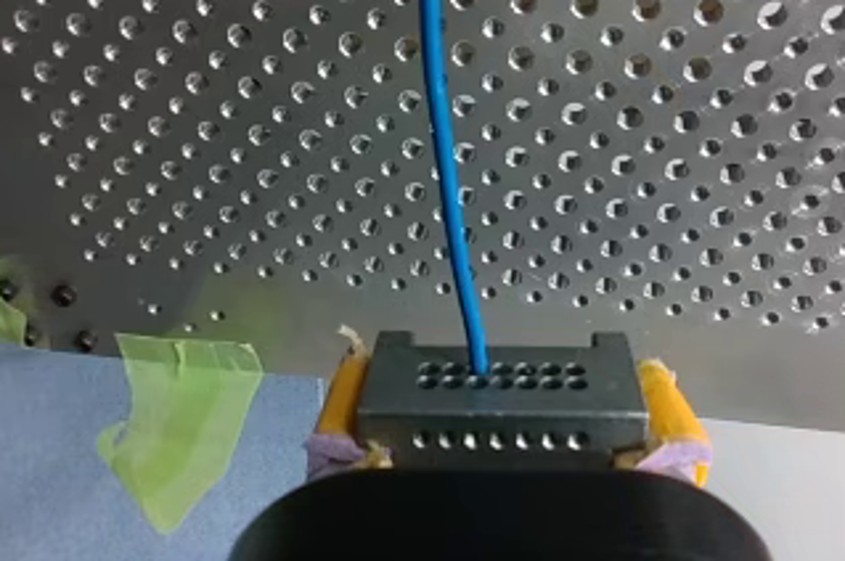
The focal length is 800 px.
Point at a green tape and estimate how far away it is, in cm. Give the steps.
Location: (194, 379)
Edges: (158, 527), (192, 340)
Size in pixels = sqrt((192 - 158)^2 + (527 - 340)^2) = 190 px
Real size ≈ 8.8 cm
Depth = focal length * real size / size in pixels = 800 * 8.8 / 190 = 37.1 cm
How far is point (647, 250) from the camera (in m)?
0.324
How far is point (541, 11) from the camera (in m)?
0.266
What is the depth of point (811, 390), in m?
0.364
